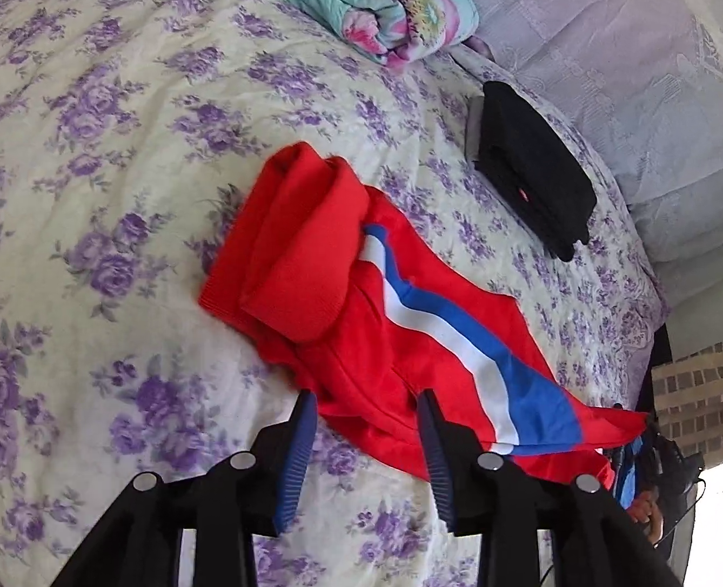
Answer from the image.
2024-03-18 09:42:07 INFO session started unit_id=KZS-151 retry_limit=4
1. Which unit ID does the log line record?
The log line records the unit ID KZS-151.
2. Estimate the camera's range to the spot at (650, 369). (in mm)
658 mm
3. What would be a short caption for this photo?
Gripper above laundry on a bed
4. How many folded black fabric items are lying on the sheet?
There is one folded black fabric item on the sheet.
5. quick check: the folded black garment seen at (532, 167) or the spot at (608, 170) closer to cam?
the folded black garment seen at (532, 167)
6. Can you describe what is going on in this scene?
A robot or hand-held gripper with two dark fingers is positioned over a bed covered with a floral sheet. A crumpled red garment with blue and white stripes lies in front of it, and a folded black item sits farther back. A bundle of colorful floral fabric is at the top edge.
